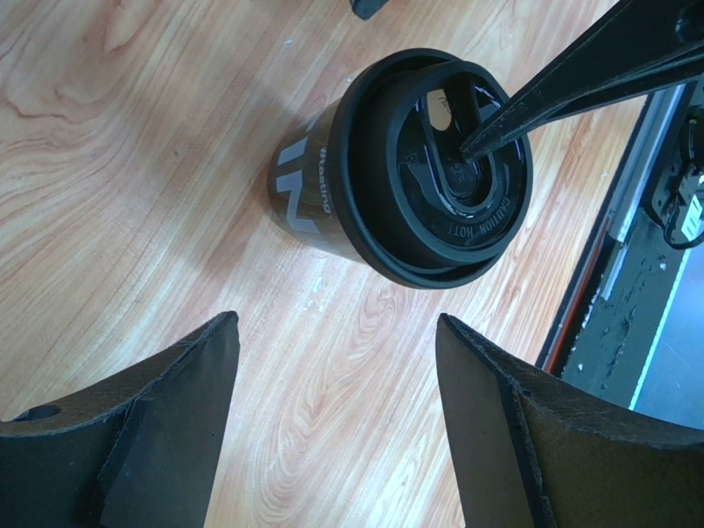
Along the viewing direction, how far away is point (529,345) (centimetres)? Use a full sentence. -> The distance from the camera to point (529,345) is 38.0 cm.
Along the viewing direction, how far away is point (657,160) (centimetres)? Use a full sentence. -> The distance from the camera to point (657,160) is 46.2 cm.
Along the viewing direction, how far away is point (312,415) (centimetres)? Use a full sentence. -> The distance from the camera to point (312,415) is 27.1 cm.
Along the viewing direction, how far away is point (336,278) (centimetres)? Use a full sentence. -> The distance from the camera to point (336,278) is 27.3 cm.
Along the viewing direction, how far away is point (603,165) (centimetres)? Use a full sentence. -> The distance from the camera to point (603,165) is 42.0 cm.
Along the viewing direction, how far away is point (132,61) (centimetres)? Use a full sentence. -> The distance from the camera to point (132,61) is 20.5 cm.
